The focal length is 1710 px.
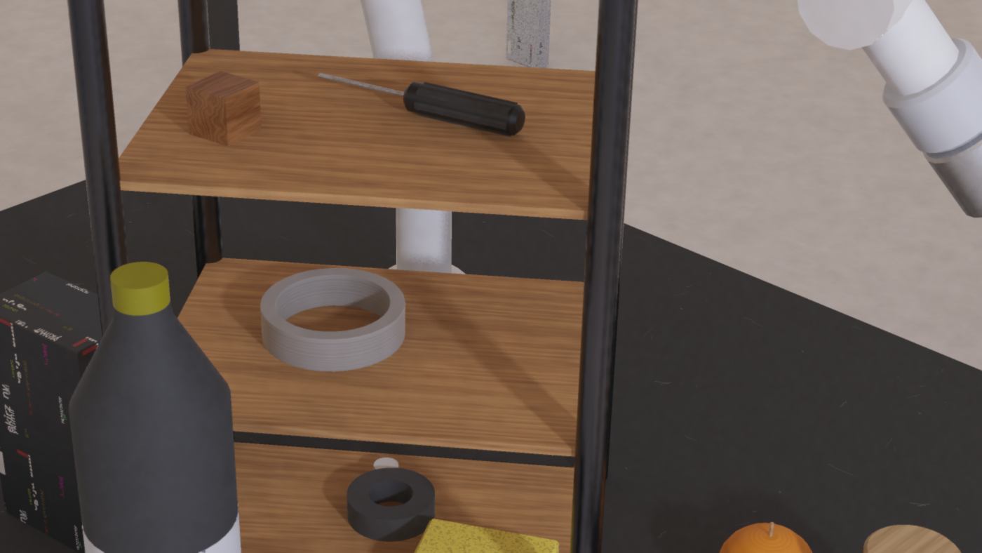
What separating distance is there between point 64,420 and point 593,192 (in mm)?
422

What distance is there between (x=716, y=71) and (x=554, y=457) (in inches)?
131.25

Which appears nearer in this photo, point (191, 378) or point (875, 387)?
point (191, 378)

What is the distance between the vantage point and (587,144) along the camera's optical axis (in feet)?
3.39

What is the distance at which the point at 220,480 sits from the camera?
94.5 cm

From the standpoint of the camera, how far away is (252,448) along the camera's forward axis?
1.30 meters

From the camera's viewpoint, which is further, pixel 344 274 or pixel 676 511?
pixel 676 511

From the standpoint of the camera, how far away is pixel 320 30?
4735mm

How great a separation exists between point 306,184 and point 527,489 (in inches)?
15.00

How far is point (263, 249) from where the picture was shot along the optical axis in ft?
5.25

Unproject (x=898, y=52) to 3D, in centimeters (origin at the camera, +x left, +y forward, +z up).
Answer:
(-24.8, 104.2, 13.6)

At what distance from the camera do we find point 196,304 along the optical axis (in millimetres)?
1174

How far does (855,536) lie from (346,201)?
49.1cm

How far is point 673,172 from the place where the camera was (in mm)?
3971

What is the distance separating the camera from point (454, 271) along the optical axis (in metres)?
1.50

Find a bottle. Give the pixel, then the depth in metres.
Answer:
[153,431], 0.905 metres

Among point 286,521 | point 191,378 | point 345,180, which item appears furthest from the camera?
point 286,521

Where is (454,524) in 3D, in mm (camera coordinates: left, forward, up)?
(25, 1177, -171)
